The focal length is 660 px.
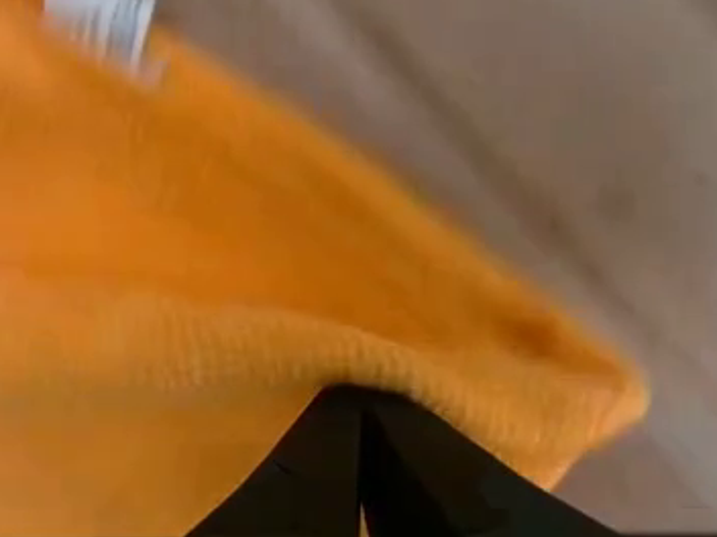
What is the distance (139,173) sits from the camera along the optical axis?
125 mm

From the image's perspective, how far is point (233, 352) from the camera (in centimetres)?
11.6

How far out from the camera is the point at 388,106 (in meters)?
0.127

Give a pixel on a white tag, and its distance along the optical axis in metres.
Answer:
[104, 9], 0.123 metres

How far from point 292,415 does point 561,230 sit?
0.061 metres

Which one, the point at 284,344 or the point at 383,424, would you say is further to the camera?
the point at 284,344

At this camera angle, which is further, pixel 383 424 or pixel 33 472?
pixel 33 472

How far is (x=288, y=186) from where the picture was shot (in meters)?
0.124

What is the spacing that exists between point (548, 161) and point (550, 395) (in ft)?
0.145

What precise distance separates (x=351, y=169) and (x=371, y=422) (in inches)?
2.10

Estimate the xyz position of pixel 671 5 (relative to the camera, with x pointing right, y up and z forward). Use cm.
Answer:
(5.5, 4.7, 12.4)

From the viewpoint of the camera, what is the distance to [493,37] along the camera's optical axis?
12.6 centimetres

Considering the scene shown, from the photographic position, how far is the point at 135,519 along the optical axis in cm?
12.8

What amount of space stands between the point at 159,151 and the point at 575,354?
0.085 meters

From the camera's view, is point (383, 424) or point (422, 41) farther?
point (422, 41)

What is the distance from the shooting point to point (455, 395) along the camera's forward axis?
0.103 meters

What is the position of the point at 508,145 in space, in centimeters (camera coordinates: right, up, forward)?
(2.7, 2.3, 12.7)

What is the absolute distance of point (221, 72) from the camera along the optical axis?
0.125 m
